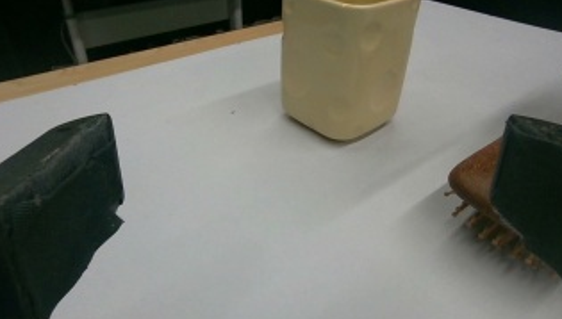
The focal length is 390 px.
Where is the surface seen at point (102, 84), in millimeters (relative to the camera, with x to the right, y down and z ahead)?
(-181, -76, 385)

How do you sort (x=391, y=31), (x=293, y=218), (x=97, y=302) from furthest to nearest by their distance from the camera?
(x=391, y=31) > (x=293, y=218) > (x=97, y=302)

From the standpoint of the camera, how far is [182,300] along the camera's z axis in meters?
0.19

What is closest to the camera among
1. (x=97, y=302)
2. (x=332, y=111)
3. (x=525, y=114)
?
(x=97, y=302)

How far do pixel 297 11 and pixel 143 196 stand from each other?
0.542 feet

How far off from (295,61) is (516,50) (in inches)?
13.64

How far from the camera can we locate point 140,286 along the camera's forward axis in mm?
195

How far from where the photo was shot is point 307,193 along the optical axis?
25.9cm

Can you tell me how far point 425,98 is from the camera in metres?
0.37

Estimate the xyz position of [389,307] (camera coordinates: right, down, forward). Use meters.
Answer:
(0.053, 0.073, 0.193)

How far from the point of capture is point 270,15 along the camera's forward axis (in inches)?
92.45

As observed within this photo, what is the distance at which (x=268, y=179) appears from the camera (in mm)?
269

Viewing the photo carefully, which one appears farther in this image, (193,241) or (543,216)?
(193,241)

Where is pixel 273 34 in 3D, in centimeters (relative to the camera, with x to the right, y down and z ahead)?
(-1.0, -17.1, 52.0)

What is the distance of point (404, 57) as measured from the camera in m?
0.29

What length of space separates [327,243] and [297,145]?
10.1cm

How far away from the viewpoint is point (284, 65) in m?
0.30

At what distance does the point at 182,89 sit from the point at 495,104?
0.996 ft

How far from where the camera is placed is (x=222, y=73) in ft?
1.36

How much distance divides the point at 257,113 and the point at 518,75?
11.68 inches

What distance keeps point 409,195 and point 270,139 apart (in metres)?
0.11

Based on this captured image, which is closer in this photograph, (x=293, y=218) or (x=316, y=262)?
(x=316, y=262)

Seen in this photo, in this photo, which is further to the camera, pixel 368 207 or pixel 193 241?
pixel 368 207
